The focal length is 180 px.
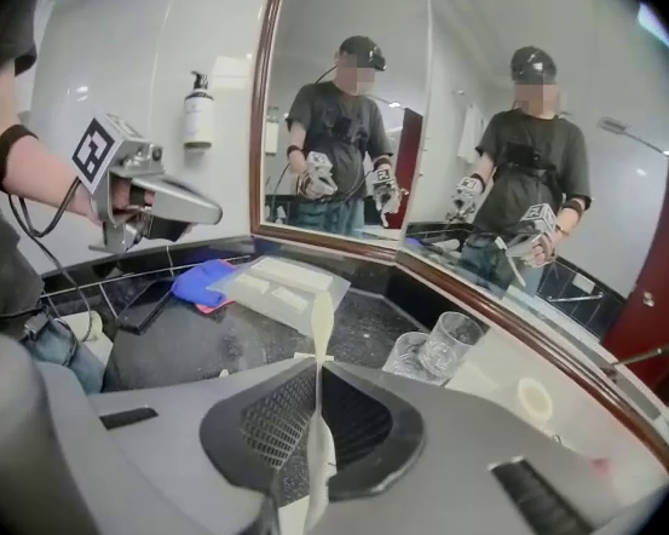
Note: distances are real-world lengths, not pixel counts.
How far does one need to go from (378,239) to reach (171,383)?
467mm

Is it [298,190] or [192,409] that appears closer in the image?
[192,409]

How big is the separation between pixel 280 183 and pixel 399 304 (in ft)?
1.35

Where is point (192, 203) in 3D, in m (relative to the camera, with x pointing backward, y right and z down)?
(-0.154, -0.148, -0.067)

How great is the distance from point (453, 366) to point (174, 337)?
0.49 m

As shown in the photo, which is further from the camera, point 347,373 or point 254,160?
point 254,160

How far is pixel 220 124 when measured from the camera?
1.012 feet

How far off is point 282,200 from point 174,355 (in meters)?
0.40

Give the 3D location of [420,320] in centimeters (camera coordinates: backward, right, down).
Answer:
(-37.7, 19.0, 11.5)

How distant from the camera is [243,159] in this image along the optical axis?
37.8 centimetres

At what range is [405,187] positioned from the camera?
347mm

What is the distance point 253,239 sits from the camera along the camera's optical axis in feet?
1.59

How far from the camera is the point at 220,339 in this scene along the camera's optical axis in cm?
27.9

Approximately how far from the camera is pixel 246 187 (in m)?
0.41

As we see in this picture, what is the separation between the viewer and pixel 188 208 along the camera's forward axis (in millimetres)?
152

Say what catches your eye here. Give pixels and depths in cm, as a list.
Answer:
- white toothbrush (319,317): 11.5 cm

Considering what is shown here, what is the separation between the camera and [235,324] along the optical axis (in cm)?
31.5
